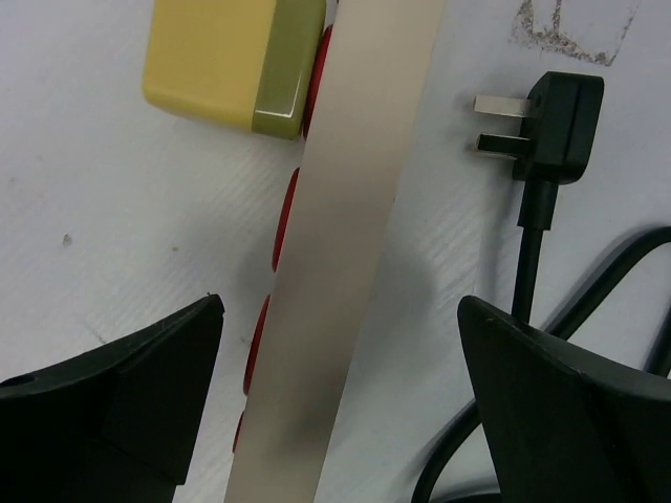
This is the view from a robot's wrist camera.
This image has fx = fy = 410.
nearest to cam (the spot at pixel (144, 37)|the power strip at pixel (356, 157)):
power strip at pixel (356, 157)
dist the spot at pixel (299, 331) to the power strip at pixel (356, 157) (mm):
53
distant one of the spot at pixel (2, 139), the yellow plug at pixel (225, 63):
spot at pixel (2, 139)
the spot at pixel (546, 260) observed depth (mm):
171
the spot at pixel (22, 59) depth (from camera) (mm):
145
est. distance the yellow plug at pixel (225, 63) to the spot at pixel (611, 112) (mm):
149
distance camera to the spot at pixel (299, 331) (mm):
122
